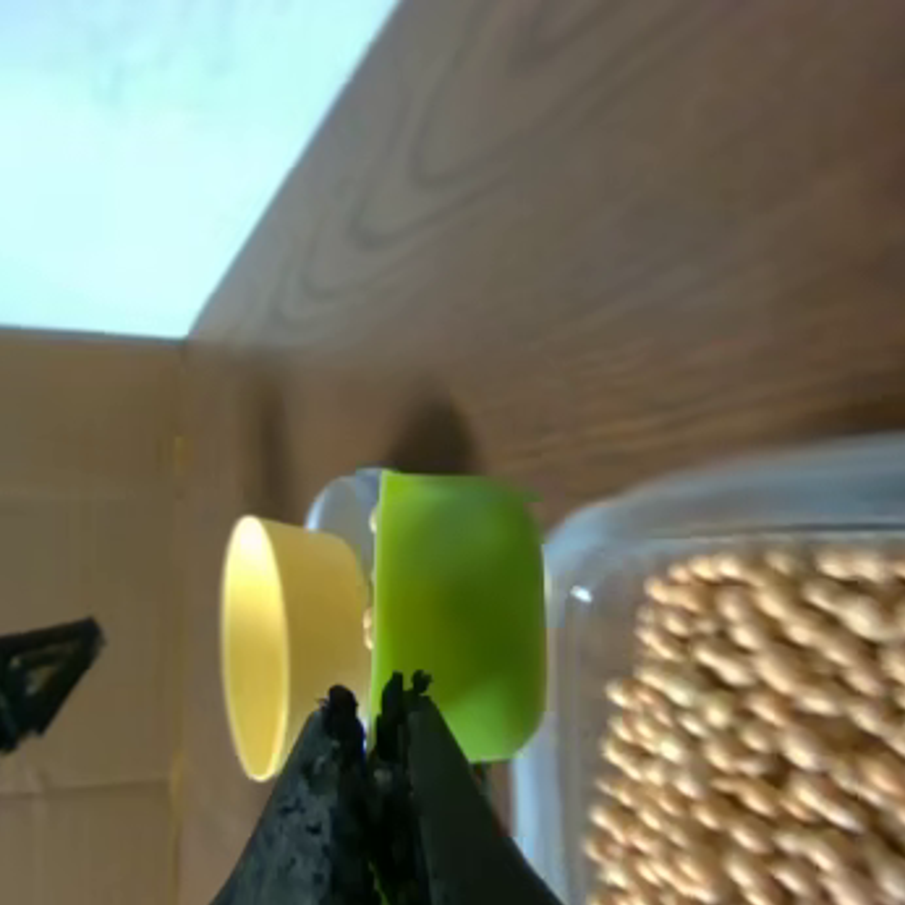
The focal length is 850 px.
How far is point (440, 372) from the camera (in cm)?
40.3
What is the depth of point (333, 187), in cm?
56.6
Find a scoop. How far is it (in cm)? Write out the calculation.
Location: (453, 608)
Edges: (375, 617), (545, 617)
Span in pixels = 545 − 375 = 170 px
Actual span ≈ 2.4 cm
Distance from the camera = focal length × actual span / span in pixels = 850 × 2.4 / 170 = 12.0 cm
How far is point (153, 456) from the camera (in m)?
1.174
